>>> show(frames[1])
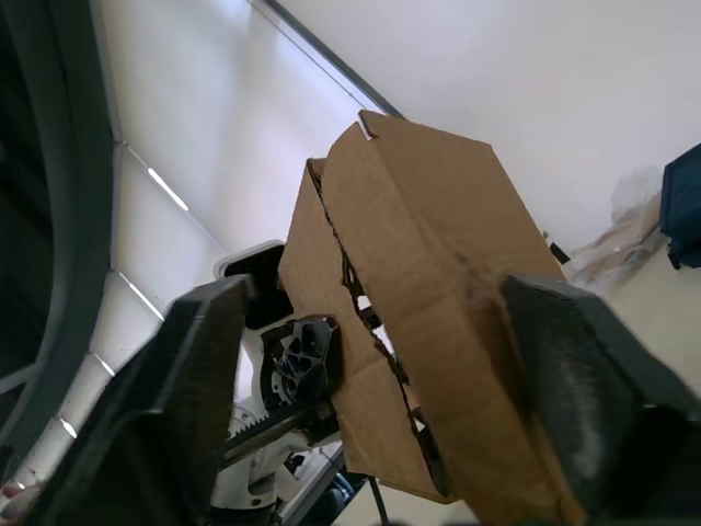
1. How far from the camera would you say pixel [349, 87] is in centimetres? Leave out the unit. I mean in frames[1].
100.1
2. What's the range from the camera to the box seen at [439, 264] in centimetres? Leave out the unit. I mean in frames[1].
9.5
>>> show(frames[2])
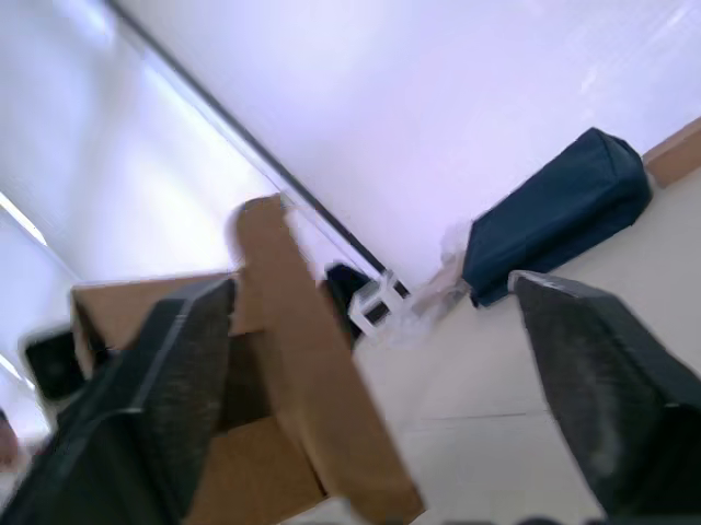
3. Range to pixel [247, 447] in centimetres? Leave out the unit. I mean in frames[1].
17.8
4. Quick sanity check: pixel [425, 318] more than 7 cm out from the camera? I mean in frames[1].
Yep.
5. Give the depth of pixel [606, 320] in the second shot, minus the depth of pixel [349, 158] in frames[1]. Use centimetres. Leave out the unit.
-4.4
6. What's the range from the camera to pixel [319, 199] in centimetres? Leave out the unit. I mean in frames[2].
105.1
